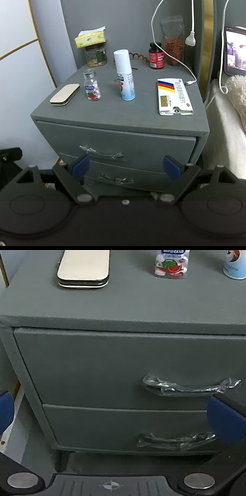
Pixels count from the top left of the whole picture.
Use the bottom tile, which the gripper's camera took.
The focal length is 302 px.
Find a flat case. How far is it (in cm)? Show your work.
Pixel: (84, 264)
Opposite edges: (59, 263), (108, 264)
Apparent size = sqrt((108 - 59)^2 + (264 - 263)^2) = 49 px
Physical size: about 6.6 cm
Depth = focal length * physical size / apparent size = 302 * 6.6 / 49 = 40.7 cm
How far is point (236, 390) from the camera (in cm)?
41.2
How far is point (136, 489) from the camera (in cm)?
5.9
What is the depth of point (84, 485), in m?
0.061
